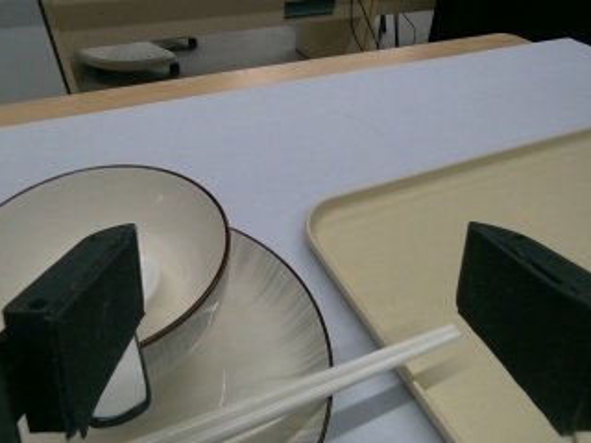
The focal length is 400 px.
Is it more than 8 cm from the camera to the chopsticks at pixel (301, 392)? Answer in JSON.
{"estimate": true}
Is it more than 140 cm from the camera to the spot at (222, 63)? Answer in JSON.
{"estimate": true}
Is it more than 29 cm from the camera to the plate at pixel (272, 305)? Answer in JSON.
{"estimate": false}
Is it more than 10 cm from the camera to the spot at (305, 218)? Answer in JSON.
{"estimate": true}
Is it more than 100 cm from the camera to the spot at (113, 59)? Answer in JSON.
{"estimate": true}
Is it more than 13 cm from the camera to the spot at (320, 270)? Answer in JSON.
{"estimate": true}
